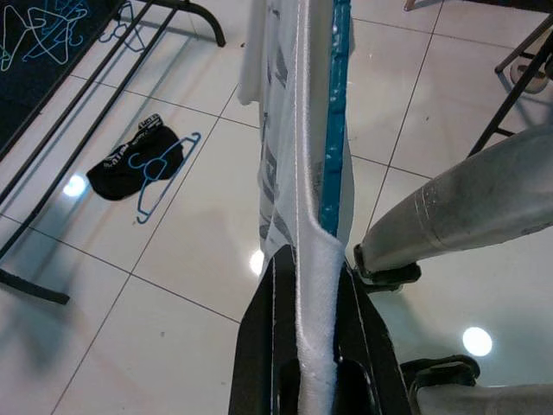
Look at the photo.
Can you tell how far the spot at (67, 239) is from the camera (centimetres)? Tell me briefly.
Looking through the camera, the spot at (67, 239) is about 96.1 cm away.

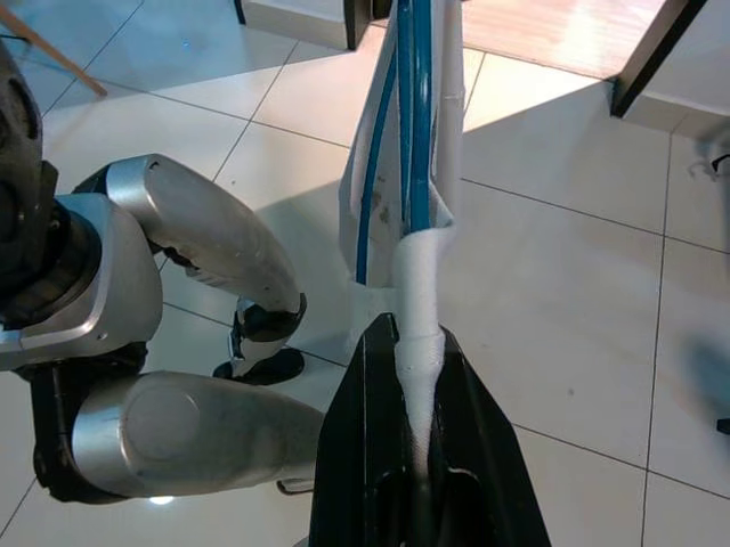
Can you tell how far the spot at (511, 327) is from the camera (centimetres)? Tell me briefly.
Looking through the camera, the spot at (511, 327) is about 96.4 cm away.

